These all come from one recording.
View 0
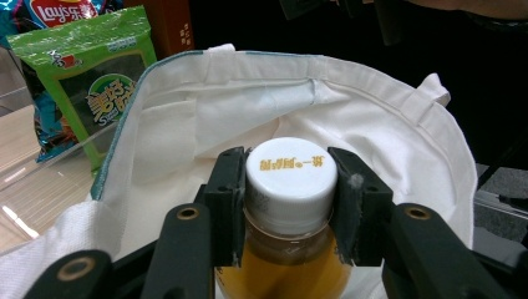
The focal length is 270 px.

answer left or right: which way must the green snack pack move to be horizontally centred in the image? Right.
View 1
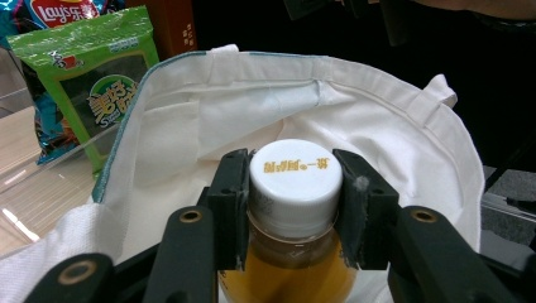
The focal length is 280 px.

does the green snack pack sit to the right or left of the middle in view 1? Left.
